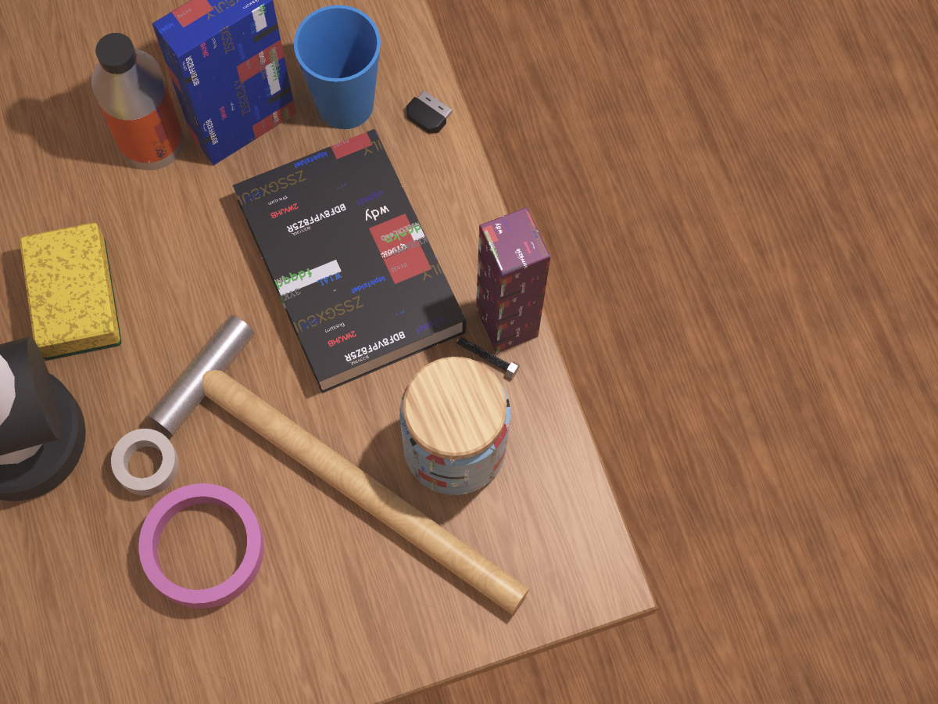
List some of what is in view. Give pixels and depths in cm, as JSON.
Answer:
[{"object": "box", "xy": [511, 278], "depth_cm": 117.4}]

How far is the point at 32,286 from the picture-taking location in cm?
130.6

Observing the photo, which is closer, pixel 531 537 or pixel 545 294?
pixel 531 537

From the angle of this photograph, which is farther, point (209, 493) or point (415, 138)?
point (415, 138)

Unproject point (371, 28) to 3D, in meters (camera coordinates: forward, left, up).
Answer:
(1.313, 0.082, 0.272)

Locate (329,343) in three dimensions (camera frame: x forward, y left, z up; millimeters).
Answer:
(1297, 116, 7)

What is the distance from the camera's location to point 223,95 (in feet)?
4.238

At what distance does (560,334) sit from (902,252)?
1.732 feet

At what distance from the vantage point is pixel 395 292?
1312 millimetres

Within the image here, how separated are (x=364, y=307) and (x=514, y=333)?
12.8 cm

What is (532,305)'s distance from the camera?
49.26 inches

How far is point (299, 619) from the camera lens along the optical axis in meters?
1.255

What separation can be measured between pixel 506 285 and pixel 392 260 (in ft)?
0.552

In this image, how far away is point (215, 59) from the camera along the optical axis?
4.061 ft

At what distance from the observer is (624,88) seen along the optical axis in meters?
2.406

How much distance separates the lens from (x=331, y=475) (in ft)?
4.165

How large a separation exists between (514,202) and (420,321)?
1.063 m

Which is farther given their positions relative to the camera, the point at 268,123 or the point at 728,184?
the point at 728,184
